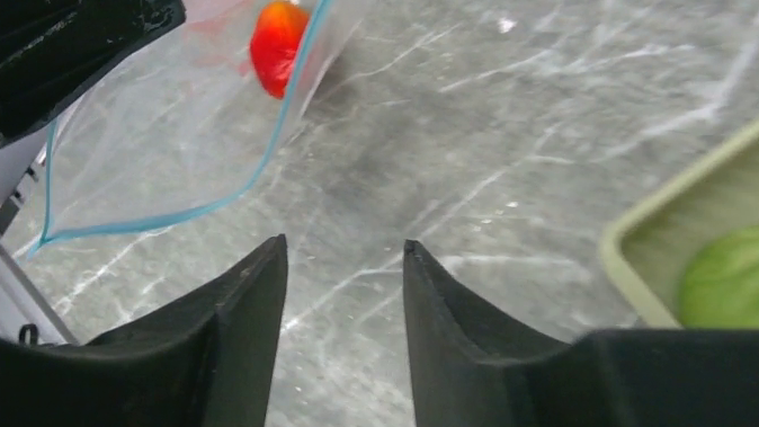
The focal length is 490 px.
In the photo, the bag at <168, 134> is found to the left of the gripper.
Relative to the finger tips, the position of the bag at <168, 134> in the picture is higher.
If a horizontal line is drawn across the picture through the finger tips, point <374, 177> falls above it.
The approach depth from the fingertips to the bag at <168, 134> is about 24.9 cm.
